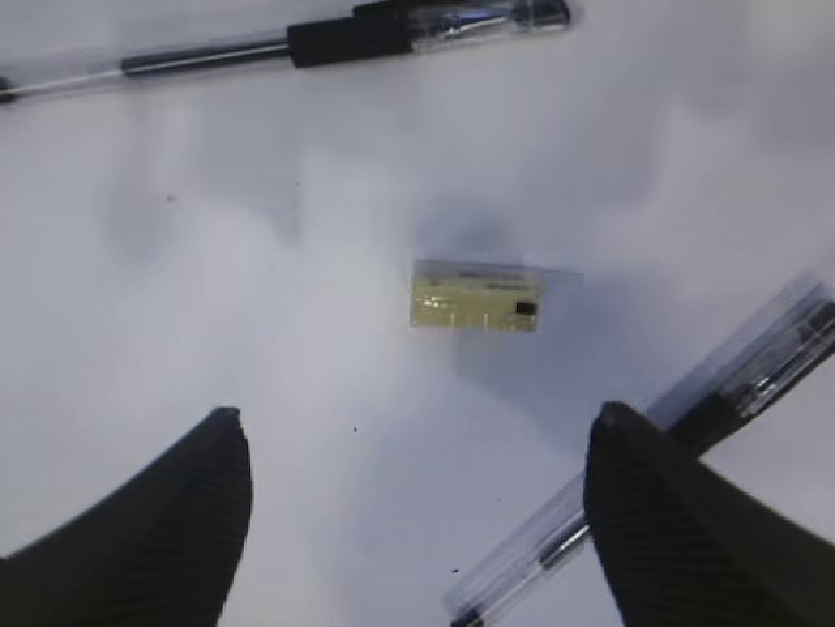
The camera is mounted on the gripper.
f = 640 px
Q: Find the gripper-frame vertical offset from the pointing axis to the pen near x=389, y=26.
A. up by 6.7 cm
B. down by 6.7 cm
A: A
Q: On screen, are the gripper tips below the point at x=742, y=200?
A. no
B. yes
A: B
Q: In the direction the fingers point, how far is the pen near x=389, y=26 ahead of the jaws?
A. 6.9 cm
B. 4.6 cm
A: A
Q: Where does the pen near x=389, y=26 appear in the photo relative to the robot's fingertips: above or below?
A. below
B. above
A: B
